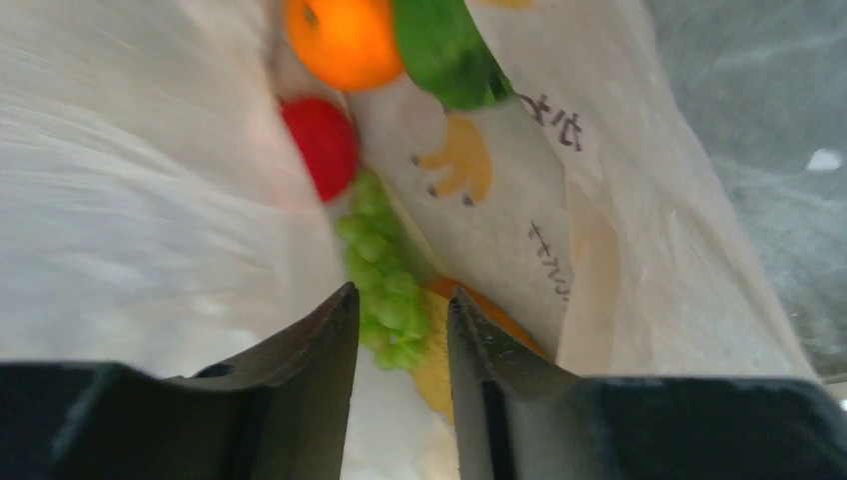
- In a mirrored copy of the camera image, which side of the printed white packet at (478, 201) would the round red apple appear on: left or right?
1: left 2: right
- 2
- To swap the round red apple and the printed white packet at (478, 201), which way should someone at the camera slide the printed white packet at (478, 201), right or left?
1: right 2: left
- 2
